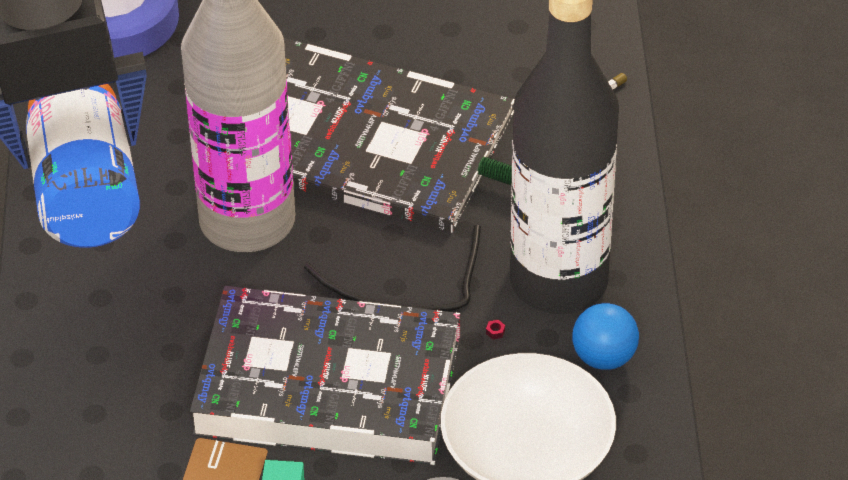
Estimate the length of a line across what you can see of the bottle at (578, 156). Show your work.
Actual span ≈ 7.5 cm
Endpoints: (512, 155), (615, 158)
Span in pixels = √((615 − 512)² + (158 − 155)²) = 103 px
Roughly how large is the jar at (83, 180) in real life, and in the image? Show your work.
Actual span ≈ 11.7 cm
Endpoints: (67, 92), (96, 246)
Span in pixels = √((96 − 67)² + (246 − 92)²) = 157 px
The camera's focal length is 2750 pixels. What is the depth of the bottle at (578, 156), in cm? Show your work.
Distance = focal length × actual span / span in pixels = 2750 × 7.5 / 103 = 200.2 cm
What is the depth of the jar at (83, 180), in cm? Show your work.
Distance = focal length × actual span / span in pixels = 2750 × 11.7 / 157 = 204.9 cm
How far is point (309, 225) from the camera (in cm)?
215.9
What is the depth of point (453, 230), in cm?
215.4
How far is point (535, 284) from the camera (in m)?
2.079
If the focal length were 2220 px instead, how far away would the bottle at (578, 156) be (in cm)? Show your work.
Distance = focal length × actual span / span in pixels = 2220 × 7.5 / 103 = 161.7 cm
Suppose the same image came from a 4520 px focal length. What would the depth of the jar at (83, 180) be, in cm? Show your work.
Distance = focal length × actual span / span in pixels = 4520 × 11.7 / 157 = 336.8 cm
